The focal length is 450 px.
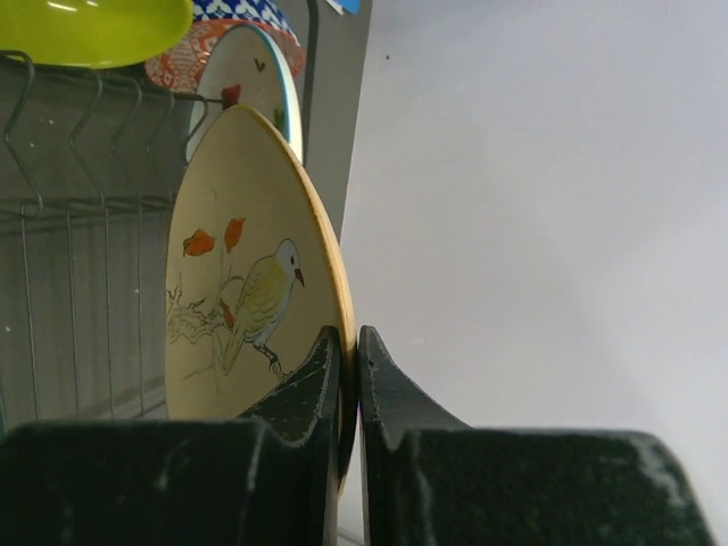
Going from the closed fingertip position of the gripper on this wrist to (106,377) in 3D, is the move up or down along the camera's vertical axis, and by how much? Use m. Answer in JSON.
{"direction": "down", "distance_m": 0.069}

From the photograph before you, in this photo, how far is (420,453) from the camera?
0.107 ft

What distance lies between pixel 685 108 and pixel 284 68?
0.528 metres

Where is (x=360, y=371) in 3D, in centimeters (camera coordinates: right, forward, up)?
(-0.1, 10.5, -2.2)

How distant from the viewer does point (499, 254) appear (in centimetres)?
65.6

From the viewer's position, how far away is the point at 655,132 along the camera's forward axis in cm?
55.5

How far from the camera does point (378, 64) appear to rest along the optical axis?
689 mm

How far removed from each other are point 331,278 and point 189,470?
10.4 cm

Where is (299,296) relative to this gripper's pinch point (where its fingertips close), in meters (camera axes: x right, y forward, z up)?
(-0.022, 0.033, 0.012)

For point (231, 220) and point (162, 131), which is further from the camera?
point (162, 131)

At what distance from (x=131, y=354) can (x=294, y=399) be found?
1.269ft

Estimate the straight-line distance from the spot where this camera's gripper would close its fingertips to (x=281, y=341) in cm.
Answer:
5.6

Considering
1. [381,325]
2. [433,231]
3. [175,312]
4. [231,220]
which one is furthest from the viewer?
[381,325]

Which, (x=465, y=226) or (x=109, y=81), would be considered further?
(x=465, y=226)

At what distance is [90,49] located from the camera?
271mm

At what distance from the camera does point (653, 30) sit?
542 millimetres

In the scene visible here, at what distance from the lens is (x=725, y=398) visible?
56.5 centimetres

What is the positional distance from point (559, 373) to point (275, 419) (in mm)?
653

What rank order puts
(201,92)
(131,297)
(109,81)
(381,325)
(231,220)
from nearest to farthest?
(231,220) < (109,81) < (201,92) < (131,297) < (381,325)

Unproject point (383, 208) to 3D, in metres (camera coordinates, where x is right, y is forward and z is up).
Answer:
(0.032, 0.720, 0.110)

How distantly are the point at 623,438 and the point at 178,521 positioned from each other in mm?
33

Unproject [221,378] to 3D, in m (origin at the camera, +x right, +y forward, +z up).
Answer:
(-0.074, 0.231, -0.053)

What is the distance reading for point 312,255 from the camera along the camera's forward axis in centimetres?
17.4

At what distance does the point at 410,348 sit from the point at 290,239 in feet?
1.890

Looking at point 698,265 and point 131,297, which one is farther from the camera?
point 698,265

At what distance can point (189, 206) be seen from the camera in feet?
0.819

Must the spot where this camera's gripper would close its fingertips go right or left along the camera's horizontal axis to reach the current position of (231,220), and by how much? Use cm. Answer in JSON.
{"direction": "left", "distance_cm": 6.4}
